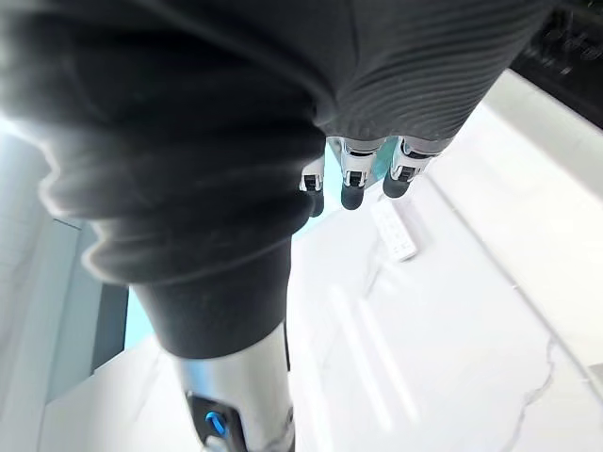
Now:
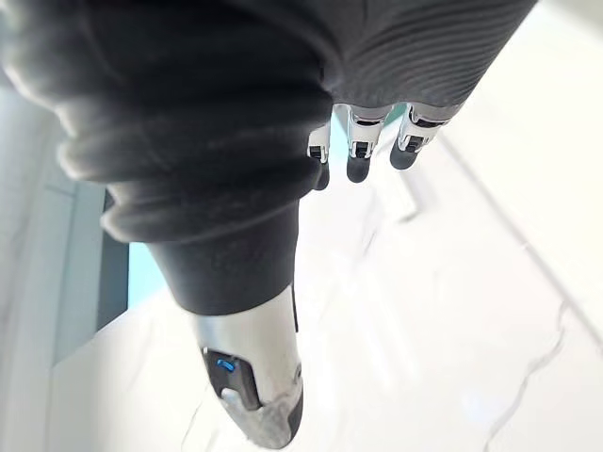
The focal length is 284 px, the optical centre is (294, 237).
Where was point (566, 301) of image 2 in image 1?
[554, 338]
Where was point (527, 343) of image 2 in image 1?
[521, 376]
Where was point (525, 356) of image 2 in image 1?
[520, 388]
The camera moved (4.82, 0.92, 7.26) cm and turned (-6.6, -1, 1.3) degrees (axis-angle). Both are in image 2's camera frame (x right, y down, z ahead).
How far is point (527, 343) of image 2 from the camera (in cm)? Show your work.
Match in image 1: (521, 376)
Lens distortion: small
With the camera's turn undone = (521, 376) rotated by (6.6, 1, -1.3) degrees = (521, 334)
Parallax in y = 334 - 343 = -9 px, too small to triangulate
Estimated depth: about 52.6 cm
